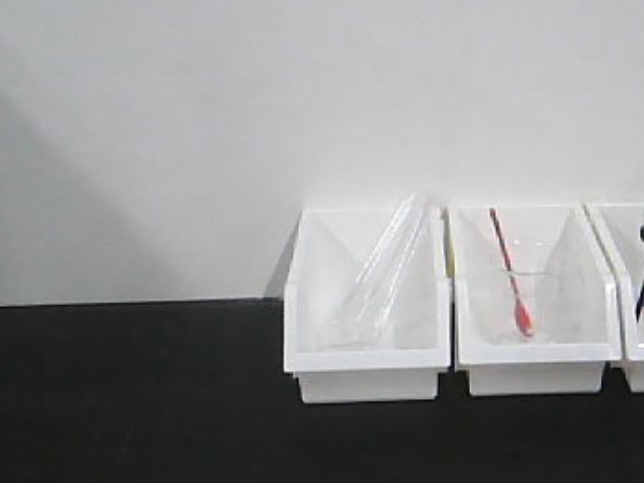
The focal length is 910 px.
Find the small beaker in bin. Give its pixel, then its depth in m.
(526, 294), 0.994 m
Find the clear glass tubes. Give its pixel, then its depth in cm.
(375, 264), 103.0 cm
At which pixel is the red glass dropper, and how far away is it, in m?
(522, 313), 0.985 m
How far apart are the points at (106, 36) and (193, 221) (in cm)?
21.6
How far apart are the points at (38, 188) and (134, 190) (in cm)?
10.5
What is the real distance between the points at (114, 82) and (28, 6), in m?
0.107
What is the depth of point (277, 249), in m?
1.042
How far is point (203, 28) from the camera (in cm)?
93.7
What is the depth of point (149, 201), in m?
1.014
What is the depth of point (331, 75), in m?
0.966
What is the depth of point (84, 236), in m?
1.031
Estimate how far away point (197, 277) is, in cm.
105.2
